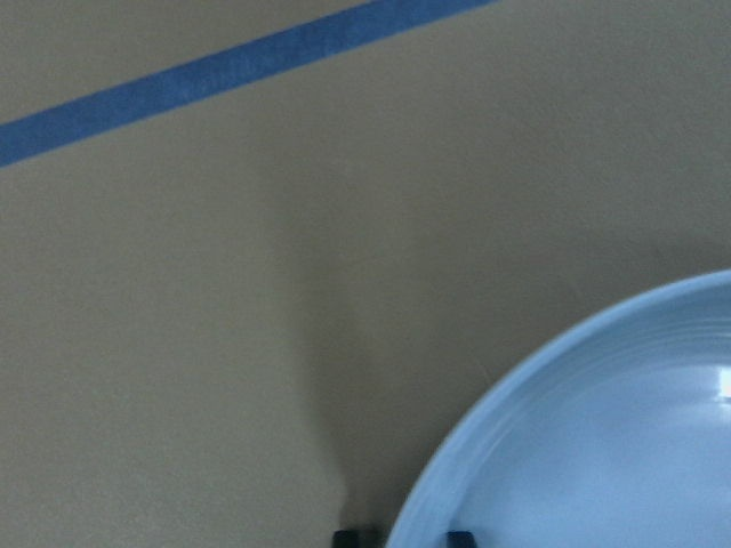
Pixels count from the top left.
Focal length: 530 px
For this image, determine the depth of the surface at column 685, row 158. Close to 15.1 cm.
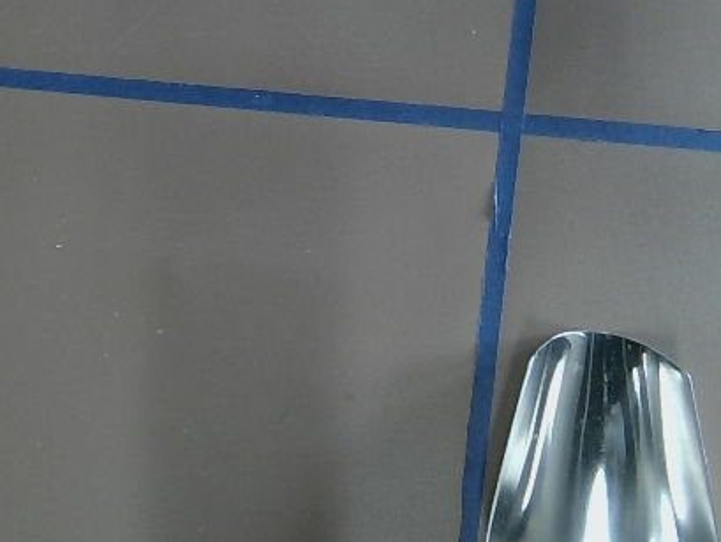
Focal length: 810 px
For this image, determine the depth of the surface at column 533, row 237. Close to 39.2 cm.
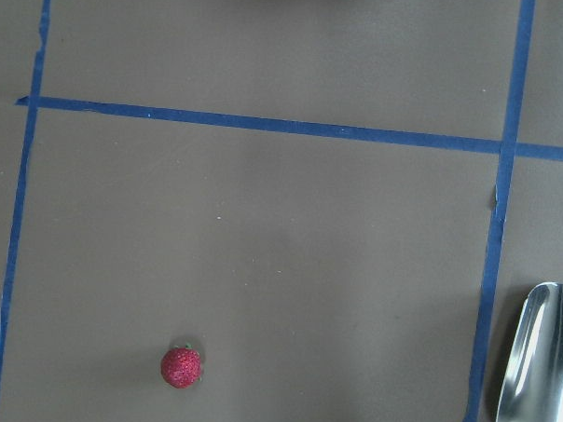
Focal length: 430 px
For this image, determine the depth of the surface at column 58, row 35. Close to 38.3 cm.
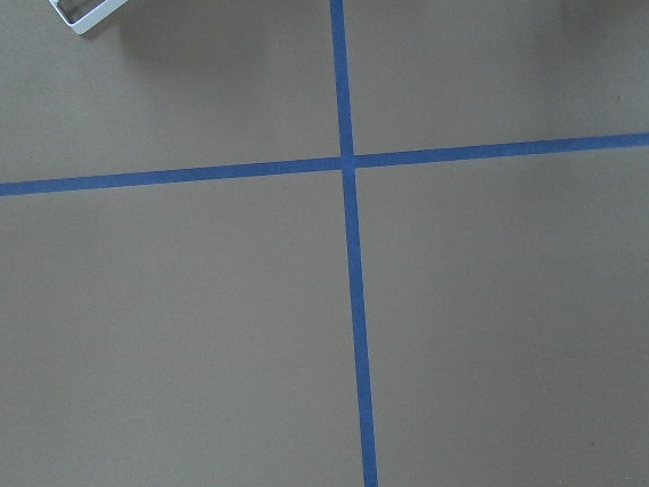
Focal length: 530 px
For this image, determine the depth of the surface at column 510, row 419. Close to 38.4 cm.
